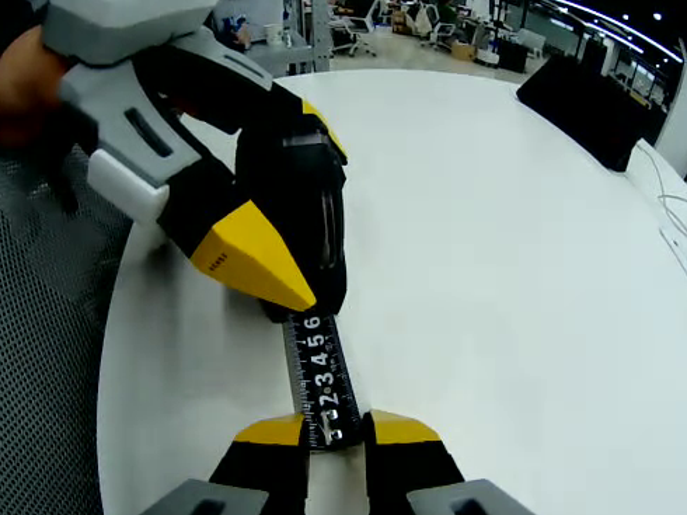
What distance separates the spot at pixel (415, 39) from the blade at (320, 366)? Roughly is fine. Answer in a sentence.
Answer:
The real-world distance between the spot at pixel (415, 39) and the blade at (320, 366) is approximately 5149 mm.
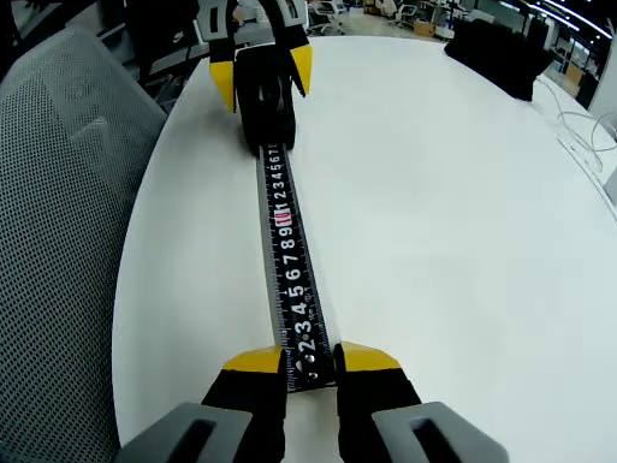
What distance separates the spot at pixel (148, 136) from the blade at (285, 244)? Roughly is fine. Answer in a sentence.
Answer:
The real-world distance between the spot at pixel (148, 136) and the blade at (285, 244) is approximately 247 mm.
